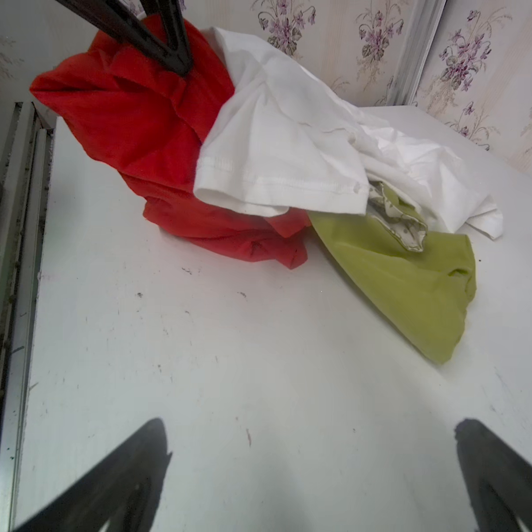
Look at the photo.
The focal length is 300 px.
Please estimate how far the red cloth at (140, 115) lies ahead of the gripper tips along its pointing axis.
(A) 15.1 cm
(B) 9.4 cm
A
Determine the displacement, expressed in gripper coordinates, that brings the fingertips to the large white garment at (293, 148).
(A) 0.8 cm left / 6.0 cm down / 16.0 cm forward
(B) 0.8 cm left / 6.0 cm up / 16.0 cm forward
B
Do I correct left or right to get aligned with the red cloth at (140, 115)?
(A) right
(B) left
B
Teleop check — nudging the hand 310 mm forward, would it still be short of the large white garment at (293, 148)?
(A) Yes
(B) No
B
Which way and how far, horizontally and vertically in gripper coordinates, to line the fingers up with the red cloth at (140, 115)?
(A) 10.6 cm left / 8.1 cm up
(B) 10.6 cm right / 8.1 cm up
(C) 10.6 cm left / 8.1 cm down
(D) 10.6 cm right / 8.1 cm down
A
